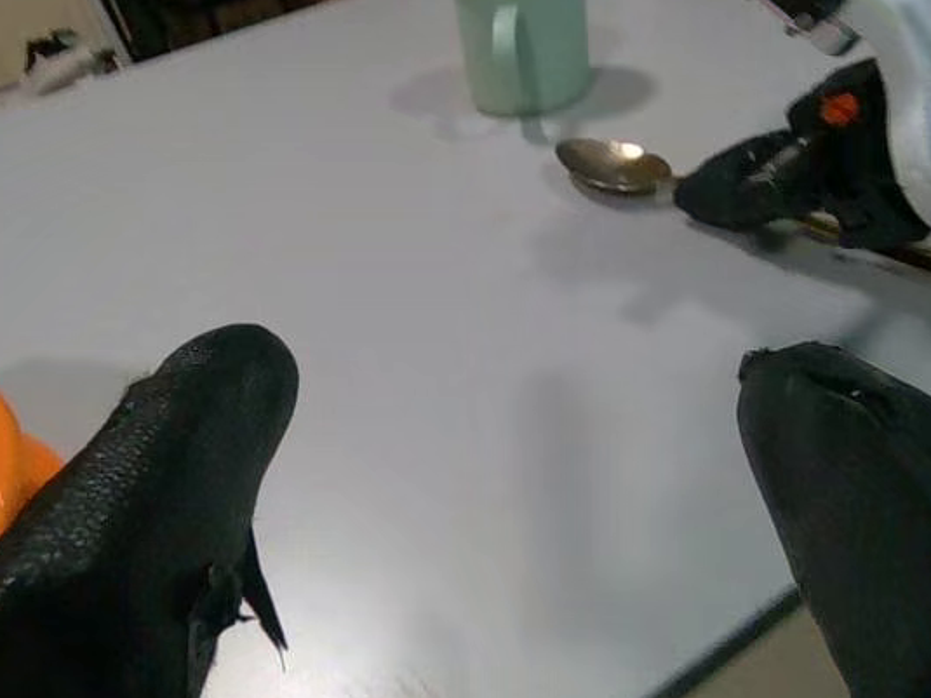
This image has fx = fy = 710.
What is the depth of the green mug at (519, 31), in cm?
41.0
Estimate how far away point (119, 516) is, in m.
0.062
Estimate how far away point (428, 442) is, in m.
0.242
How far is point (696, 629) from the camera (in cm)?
17.8
